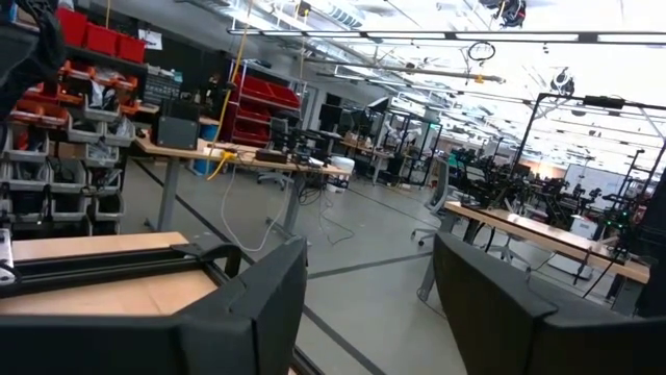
- estimated 3D distance, the surface at (200, 64) to the surface at (190, 195): 2.0 m
- estimated 3D distance, the surface at (439, 318) to the surface at (597, 256): 1.1 m
- estimated 3D distance, the surface at (191, 230) to the surface at (503, 204): 2.7 m
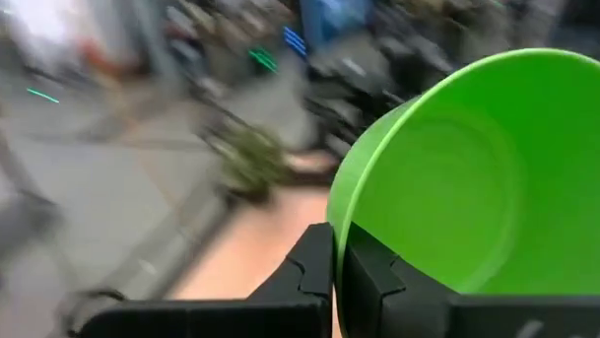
- estimated 3D distance, the surface at (166, 207) to the surface at (207, 75): 2.8 m
- estimated 3D distance, the surface at (173, 33) to the surface at (300, 200): 4.3 m
- estimated 3D distance, the surface at (132, 286) to the surface at (33, 129): 3.9 m
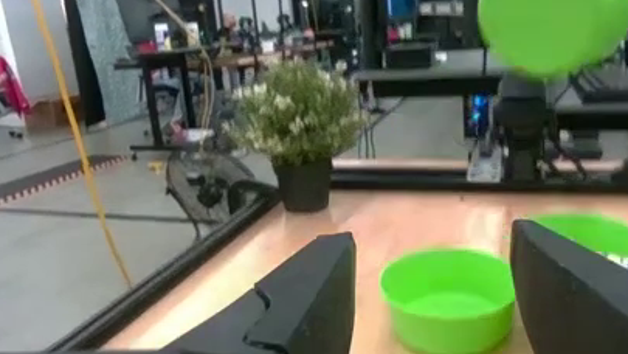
- estimated 3D distance, the surface at (349, 289) to the surface at (101, 27): 6.0 m
- estimated 3D distance, the surface at (569, 227) to the surface at (165, 31): 4.4 m
- estimated 3D distance, the surface at (41, 163) to the surface at (286, 288): 5.2 m
